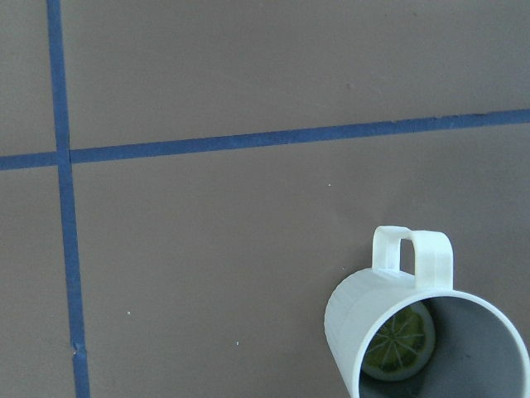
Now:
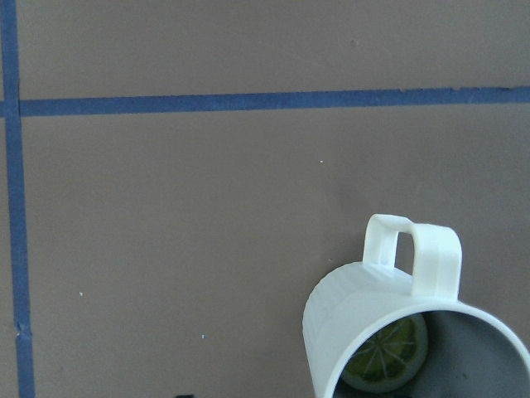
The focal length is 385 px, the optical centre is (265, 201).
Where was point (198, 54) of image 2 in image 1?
[219, 102]
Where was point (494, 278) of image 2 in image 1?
[486, 276]
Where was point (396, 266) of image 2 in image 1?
[401, 269]
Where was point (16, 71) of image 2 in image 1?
[66, 126]
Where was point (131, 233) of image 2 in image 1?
[170, 257]
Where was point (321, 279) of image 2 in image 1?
[338, 285]
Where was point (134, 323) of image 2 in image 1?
[176, 336]
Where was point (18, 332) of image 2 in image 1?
[74, 351]
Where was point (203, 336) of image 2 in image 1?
[237, 343]
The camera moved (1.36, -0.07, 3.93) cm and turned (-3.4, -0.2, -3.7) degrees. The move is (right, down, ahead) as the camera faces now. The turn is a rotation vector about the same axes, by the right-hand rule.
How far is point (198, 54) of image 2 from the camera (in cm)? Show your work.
In image 1: (219, 102)
Lens distortion: small
Without the rotation = (219, 102) rotated by (3.4, 0.2, 3.7) degrees = (227, 75)
Shift in x = 227 − 198 = 29 px
Pixels from centre = 227 − 265 = -38 px
Depth = (focal length × move right − pixels from centre × move ahead) / shift = (385 × 1.36 − (-38) × 3.93) / 29 = (523.6 − (-149.34)) / 29 = 672.94 / 29 = 23.2 cm
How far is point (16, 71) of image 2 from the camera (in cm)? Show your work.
In image 1: (66, 126)
Lens distortion: small
Without the rotation = (66, 126) rotated by (3.4, 0.2, 3.7) degrees = (71, 89)
Shift in x = 71 − 16 = 55 px
Pixels from centre = 71 − 265 = -194 px
Depth = (focal length × move right − pixels from centre × move ahead) / shift = (385 × 1.36 − (-194) × 3.93) / 55 = (523.6 − (-762.42)) / 55 = 1286.02 / 55 = 23.4 cm
